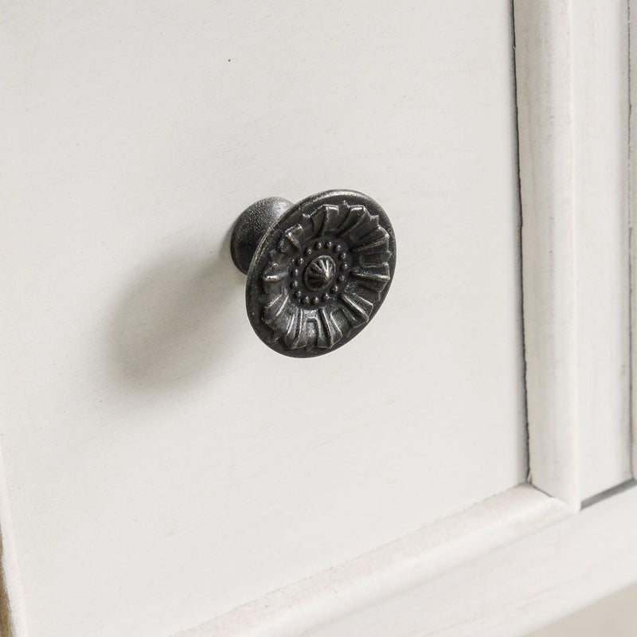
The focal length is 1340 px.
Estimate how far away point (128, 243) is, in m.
0.26
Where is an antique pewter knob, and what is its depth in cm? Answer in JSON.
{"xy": [313, 268], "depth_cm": 25.8}
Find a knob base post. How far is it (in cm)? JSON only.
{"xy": [255, 228], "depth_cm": 27.2}
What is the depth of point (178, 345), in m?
0.28
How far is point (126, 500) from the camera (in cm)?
27.6
